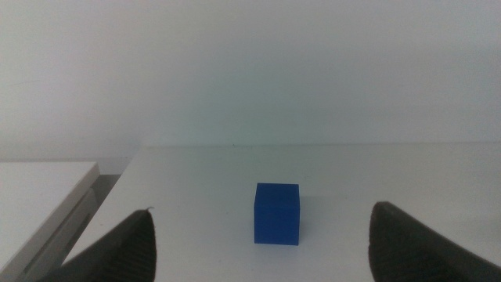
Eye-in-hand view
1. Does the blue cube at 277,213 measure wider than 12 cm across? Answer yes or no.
no
